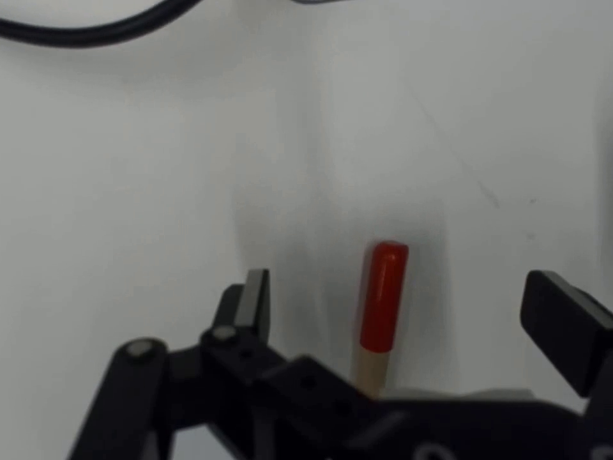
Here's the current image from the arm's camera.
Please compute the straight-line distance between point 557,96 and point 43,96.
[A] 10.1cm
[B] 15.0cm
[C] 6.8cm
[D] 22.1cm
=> [D] 22.1cm
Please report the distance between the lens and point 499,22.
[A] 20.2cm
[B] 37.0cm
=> [A] 20.2cm
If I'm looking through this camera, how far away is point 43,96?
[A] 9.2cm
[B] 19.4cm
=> [B] 19.4cm
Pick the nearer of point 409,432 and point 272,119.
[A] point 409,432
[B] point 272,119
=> [A] point 409,432
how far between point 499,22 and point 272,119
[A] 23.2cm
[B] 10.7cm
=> [B] 10.7cm
